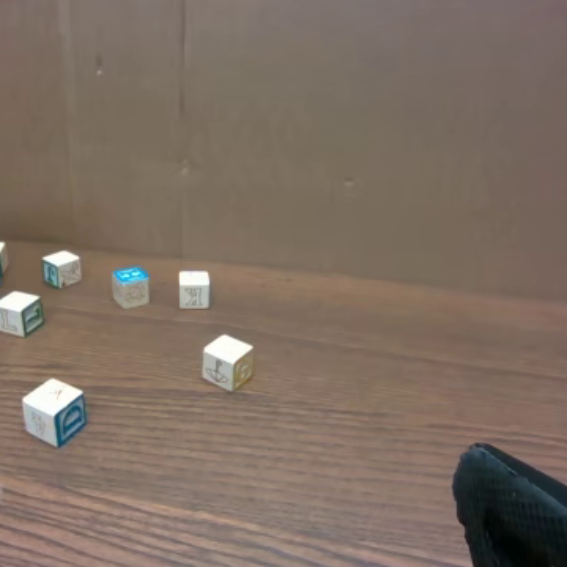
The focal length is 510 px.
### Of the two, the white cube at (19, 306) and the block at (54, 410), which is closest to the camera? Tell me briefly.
The block, I think.

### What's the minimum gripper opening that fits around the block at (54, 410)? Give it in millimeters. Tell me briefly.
Close to 44 millimeters.

